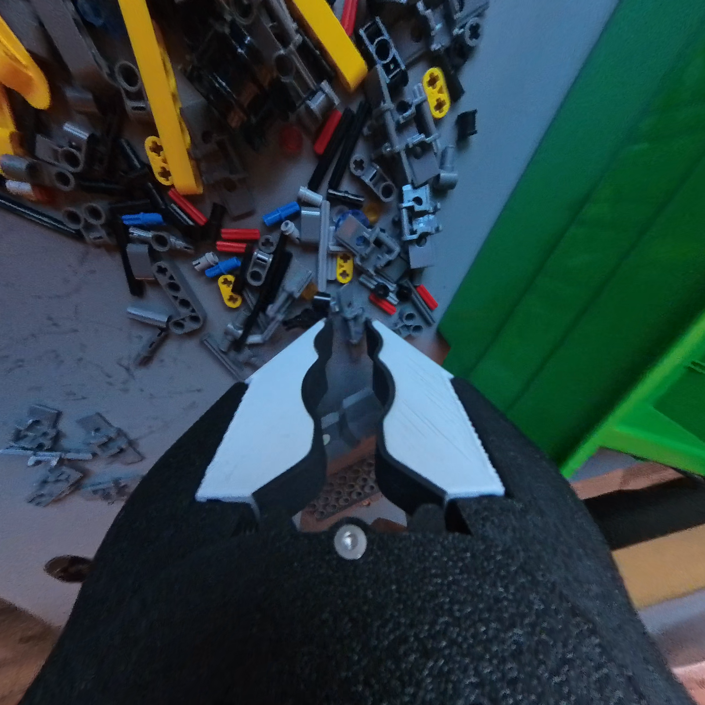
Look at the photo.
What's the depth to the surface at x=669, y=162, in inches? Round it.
3in.

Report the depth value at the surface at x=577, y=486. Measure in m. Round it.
0.26m.

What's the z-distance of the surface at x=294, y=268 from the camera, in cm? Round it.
13cm.

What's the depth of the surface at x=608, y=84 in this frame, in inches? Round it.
4in.

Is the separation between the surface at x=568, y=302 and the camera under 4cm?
No.

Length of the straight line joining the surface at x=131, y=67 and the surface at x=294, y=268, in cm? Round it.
8cm.

